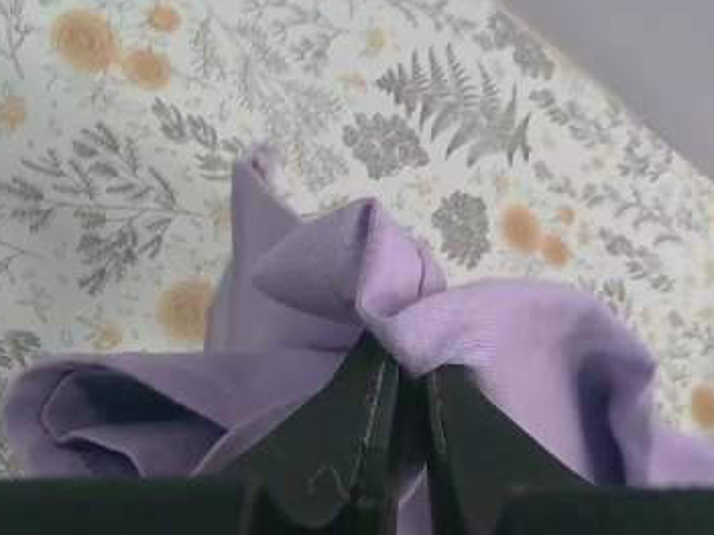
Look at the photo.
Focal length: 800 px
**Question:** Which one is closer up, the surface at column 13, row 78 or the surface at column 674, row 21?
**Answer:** The surface at column 13, row 78

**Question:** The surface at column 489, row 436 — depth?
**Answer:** 9.2 cm

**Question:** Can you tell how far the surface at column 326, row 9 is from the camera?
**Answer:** 60.0 cm

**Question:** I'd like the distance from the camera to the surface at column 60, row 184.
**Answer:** 48.2 cm

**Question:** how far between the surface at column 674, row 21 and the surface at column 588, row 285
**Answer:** 24.1 cm

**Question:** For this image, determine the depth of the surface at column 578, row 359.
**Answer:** 16.3 cm

